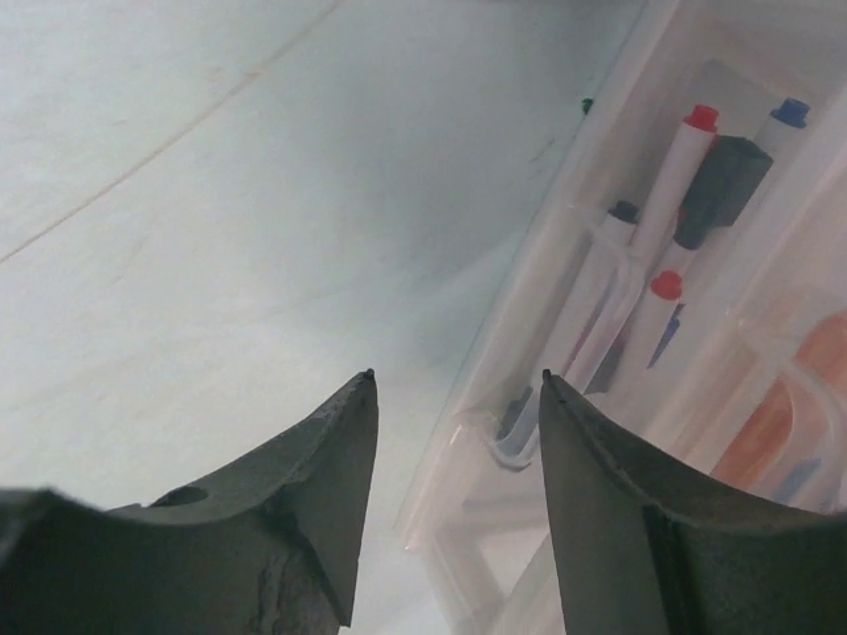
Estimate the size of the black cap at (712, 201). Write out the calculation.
Physical span ≈ 3.5 cm
Opposite edges: (683, 247), (751, 141)
Span in pixels = sqrt((751 - 683)^2 + (247 - 141)^2) = 126 px
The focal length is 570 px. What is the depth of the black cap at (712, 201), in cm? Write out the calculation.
Depth = focal length * physical span / span in pixels = 570 * 3.5 / 126 = 15.8 cm
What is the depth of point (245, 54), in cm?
12.2
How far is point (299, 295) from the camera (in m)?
0.160
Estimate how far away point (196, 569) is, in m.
0.049
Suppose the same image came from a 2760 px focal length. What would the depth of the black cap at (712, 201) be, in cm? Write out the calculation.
Depth = focal length * physical span / span in pixels = 2760 * 3.5 / 126 = 76.7 cm
